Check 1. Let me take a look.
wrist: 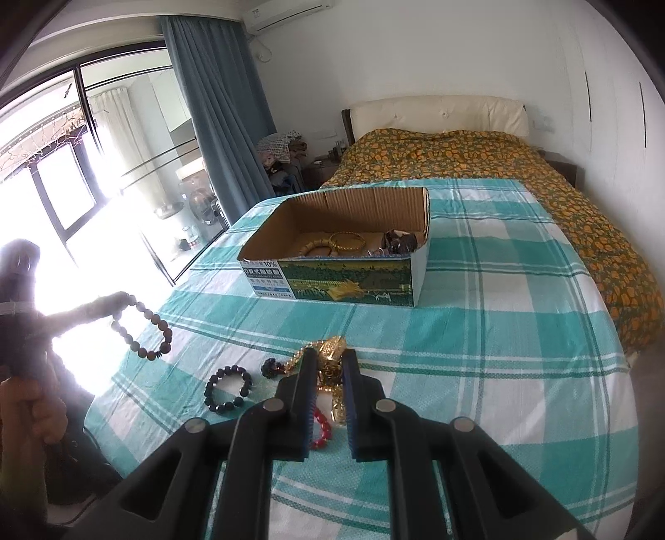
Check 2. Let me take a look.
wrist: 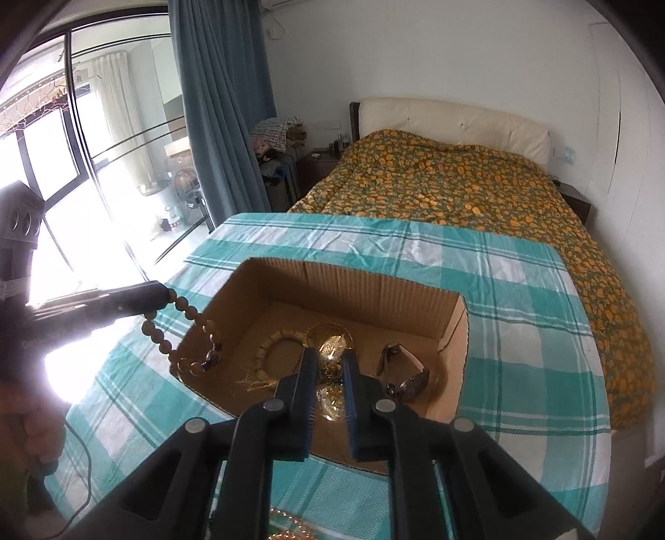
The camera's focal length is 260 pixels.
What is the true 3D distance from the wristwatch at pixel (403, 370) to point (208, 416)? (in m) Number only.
0.25
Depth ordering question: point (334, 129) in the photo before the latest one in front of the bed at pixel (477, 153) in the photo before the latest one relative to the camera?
nope
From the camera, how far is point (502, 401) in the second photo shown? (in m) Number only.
0.23
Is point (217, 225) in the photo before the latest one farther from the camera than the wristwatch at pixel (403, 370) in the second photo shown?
yep
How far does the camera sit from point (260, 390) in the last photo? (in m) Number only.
0.29
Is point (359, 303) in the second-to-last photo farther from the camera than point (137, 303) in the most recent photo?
yep
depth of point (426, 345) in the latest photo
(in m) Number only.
0.31
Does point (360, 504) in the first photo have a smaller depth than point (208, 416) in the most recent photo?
yep
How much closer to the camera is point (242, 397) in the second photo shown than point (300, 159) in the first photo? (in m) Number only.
2.07
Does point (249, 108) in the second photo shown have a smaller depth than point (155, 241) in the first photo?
yep
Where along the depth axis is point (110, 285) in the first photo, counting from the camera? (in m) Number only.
2.03
